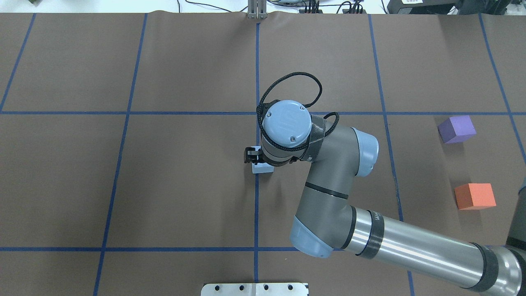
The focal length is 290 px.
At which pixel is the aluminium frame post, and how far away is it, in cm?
(257, 9), 99.1 cm
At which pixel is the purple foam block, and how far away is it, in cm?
(455, 128), 82.2 cm
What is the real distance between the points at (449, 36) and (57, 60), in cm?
135.4
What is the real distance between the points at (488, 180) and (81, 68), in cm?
130.1
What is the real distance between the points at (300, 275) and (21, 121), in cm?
93.6
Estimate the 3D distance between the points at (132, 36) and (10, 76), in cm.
39.8
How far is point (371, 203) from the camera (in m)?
0.800
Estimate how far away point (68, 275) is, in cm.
73.0
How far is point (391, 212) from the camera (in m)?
0.795
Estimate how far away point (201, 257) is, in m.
0.752
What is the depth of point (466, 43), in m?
0.998
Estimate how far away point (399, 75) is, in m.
0.952
